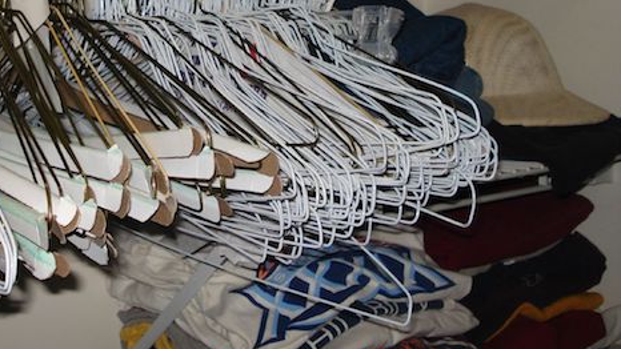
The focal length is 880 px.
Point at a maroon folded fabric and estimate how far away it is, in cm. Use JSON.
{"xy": [504, 229], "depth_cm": 130.4}
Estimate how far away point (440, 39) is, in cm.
120.8
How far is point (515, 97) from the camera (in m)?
1.402
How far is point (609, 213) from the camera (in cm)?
152.8
